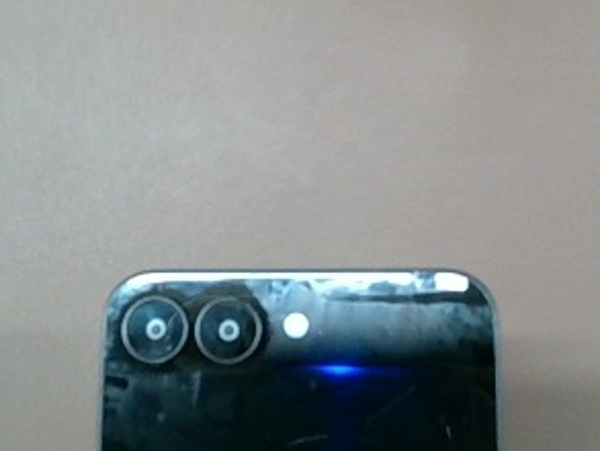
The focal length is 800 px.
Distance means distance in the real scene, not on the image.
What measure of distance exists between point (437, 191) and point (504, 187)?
0.03 m

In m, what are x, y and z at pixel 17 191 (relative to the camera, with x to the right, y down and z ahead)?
(-0.099, -0.012, 0.286)

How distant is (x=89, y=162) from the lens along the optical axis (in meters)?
0.29

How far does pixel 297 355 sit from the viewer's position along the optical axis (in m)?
0.15

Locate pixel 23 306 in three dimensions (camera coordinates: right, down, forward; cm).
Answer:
(-9.6, 2.8, 28.4)

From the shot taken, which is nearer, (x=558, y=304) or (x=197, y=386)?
(x=197, y=386)

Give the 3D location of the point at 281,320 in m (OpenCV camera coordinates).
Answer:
(-0.003, 0.018, 0.152)

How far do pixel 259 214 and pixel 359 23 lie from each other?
78 millimetres

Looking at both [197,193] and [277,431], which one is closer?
[277,431]

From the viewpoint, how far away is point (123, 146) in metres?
0.29

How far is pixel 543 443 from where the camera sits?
0.914 feet

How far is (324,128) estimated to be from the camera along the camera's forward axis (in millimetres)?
285

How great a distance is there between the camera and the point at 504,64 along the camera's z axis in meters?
0.28

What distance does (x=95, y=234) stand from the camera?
0.934 feet

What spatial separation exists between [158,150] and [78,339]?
7.1 centimetres

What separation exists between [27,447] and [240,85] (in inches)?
5.75

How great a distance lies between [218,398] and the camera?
0.501 ft

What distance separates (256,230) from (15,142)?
91 mm

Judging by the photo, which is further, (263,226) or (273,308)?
(263,226)

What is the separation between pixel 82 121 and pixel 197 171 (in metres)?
0.04

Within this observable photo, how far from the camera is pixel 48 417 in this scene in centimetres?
28.2
